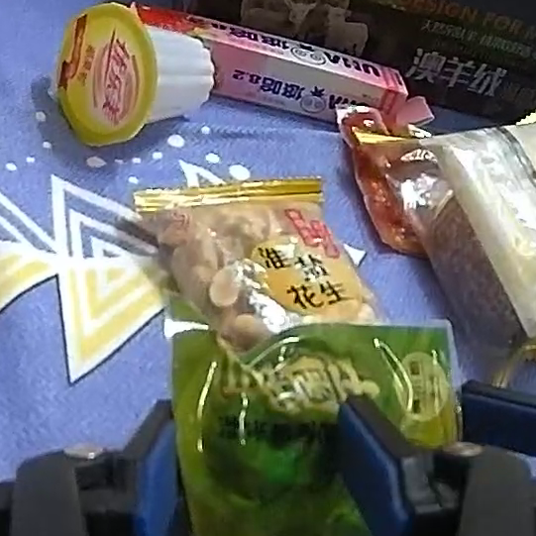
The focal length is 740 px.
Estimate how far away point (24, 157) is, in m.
0.227
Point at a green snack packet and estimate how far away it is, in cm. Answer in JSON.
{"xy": [314, 438], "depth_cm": 13.6}
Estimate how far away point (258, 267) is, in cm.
20.1
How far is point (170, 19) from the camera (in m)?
0.279
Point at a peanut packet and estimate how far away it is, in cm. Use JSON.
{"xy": [255, 260], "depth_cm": 20.2}
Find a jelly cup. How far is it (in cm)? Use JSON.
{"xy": [126, 71], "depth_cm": 23.0}
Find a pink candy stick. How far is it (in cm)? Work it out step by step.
Pixel: (304, 61)
Edges: (273, 109), (290, 42)
Apparent size = √((290 − 273)² + (109 − 42)²) = 69 px
Real size ≈ 2.8 cm
Depth = focal length × real size / apparent size = 740 × 2.8 / 69 = 30.0 cm
